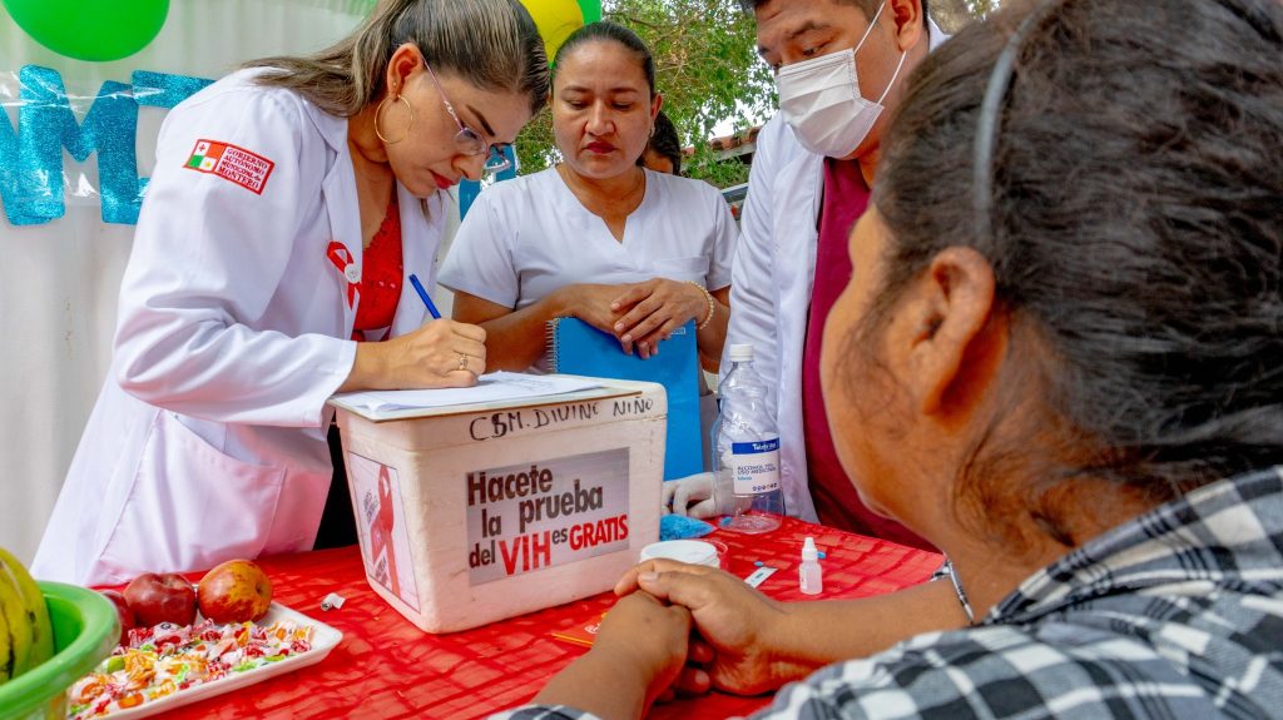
Are the camera and the blue folder separated by more than 2.5m?
Options: Yes | No
No
Are the camera and the white cooler box separated by more than 0.6m?
Options: No | Yes
Yes
Are the camera and the spot at (825, 238) separated by more than 2.9m?
Options: Yes | No
No
